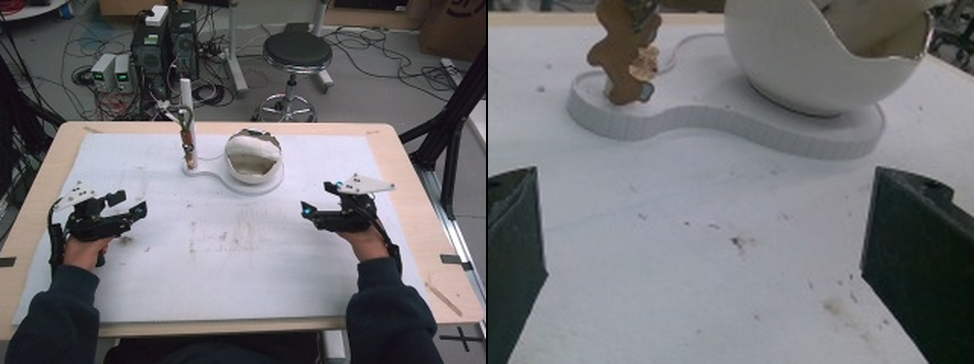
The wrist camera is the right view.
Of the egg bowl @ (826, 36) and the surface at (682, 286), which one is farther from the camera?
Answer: The egg bowl @ (826, 36)
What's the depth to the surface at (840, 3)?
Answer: 0.324 meters
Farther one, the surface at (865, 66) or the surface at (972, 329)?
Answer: The surface at (865, 66)
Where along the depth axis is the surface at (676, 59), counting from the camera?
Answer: 0.365 meters
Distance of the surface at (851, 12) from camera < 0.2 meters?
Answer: No
